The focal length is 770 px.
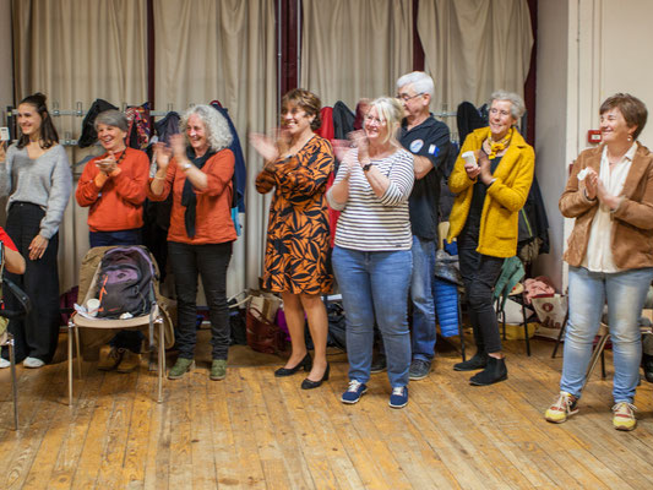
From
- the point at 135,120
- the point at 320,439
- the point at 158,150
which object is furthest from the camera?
the point at 135,120

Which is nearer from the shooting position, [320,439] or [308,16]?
[320,439]

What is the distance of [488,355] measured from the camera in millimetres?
4031

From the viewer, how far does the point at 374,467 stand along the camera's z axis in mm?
2893

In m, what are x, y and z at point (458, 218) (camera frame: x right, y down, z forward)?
(0.69, -0.14, 4.04)

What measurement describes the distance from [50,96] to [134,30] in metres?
0.71

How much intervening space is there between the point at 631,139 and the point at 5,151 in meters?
3.38

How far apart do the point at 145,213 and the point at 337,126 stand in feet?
4.37

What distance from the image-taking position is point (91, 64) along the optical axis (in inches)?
204

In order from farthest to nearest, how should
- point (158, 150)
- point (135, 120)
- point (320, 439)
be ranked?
point (135, 120), point (158, 150), point (320, 439)

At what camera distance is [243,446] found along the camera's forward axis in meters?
3.10

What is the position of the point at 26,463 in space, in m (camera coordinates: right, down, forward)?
(-1.14, 0.83, 2.92)

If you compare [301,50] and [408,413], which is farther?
[301,50]

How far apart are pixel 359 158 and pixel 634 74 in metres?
2.72

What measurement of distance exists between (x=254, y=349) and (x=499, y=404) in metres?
1.66

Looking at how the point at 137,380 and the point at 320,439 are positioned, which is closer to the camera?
the point at 320,439

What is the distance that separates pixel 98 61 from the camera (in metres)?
5.19

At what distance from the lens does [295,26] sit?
17.8 feet

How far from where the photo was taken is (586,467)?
9.45ft

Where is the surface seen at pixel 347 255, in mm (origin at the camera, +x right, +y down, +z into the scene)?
(94, 47, 3498)

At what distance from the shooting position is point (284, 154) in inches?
146

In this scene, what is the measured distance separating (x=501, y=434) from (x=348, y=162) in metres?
1.34

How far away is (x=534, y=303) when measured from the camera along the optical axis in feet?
16.6
